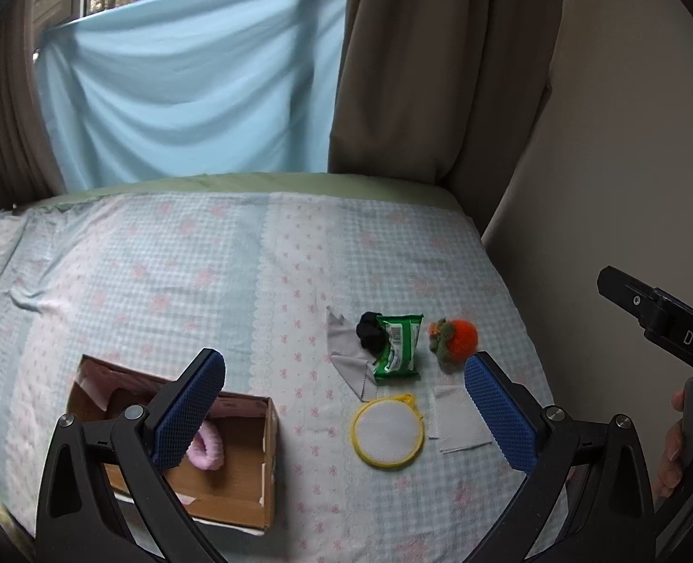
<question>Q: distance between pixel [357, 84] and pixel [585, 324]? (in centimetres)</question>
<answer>80.2 centimeters</answer>
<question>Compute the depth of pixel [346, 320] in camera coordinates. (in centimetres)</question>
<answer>50.2 centimeters</answer>
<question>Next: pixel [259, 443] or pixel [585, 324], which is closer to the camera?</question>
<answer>pixel [259, 443]</answer>
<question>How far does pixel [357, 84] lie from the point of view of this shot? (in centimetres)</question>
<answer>58.9 centimeters</answer>
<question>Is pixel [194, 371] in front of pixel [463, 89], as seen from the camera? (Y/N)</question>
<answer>Y</answer>
